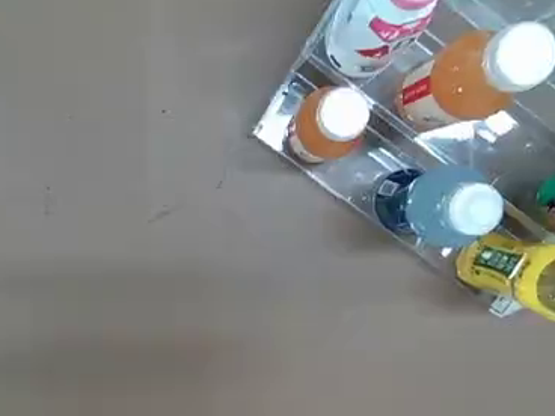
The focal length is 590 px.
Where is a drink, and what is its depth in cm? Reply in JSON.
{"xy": [474, 77], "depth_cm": 38.5}
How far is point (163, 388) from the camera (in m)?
0.690
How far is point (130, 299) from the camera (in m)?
0.674
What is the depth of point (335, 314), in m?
0.676
